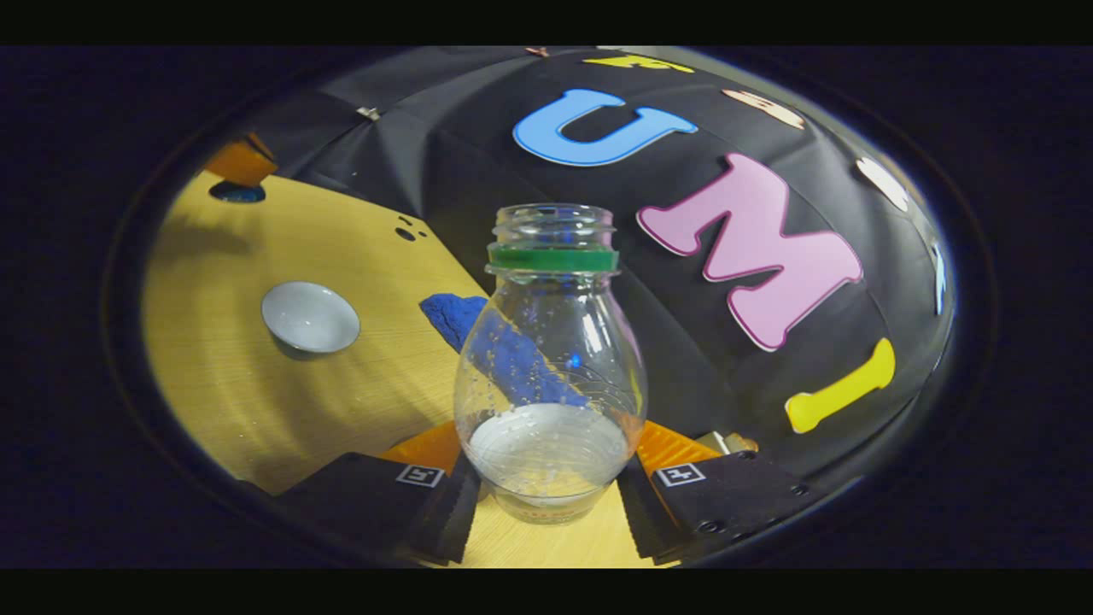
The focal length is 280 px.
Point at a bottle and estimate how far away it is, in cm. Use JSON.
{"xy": [552, 368], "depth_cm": 7.8}
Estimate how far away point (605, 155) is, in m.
0.445
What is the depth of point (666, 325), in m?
0.474
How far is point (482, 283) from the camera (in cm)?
58.0
